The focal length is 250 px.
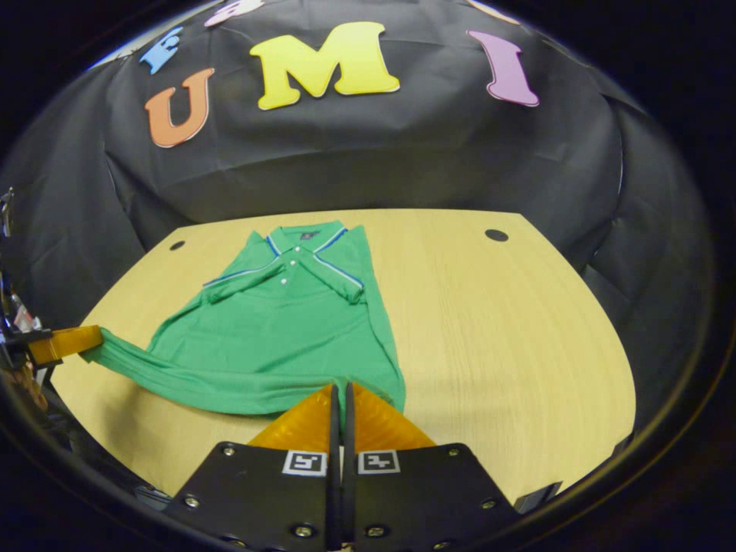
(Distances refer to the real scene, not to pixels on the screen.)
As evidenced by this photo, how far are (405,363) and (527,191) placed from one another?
610mm

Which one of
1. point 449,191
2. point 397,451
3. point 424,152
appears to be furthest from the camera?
point 449,191

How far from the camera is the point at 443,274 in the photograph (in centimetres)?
39.7

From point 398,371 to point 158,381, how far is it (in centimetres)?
31.1

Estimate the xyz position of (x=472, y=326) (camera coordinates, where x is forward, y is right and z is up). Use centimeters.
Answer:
(30.1, 14.1, -7.4)

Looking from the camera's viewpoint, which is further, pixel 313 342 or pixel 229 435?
pixel 313 342

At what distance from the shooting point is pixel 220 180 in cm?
57.7

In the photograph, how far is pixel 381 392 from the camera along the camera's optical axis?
227 mm

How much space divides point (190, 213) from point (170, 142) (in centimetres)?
30.5

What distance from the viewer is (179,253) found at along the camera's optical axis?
53.6 centimetres

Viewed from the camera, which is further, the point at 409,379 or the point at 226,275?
the point at 226,275

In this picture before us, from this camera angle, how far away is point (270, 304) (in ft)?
1.14

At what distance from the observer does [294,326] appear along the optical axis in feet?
1.02

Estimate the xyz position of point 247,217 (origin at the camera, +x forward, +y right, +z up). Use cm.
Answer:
(66.4, -36.2, 20.6)

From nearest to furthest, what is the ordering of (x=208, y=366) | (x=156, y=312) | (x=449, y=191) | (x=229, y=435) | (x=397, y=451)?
(x=397, y=451) → (x=229, y=435) → (x=208, y=366) → (x=156, y=312) → (x=449, y=191)

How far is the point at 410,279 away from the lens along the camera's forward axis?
392mm

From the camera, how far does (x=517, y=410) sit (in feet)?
0.63

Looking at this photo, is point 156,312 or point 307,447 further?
point 156,312

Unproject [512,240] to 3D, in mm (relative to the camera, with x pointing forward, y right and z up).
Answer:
(477, 324, 91)

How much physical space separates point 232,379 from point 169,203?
794 mm

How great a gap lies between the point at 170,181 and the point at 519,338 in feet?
3.31

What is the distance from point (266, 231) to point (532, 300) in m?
0.60

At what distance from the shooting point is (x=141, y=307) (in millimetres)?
352
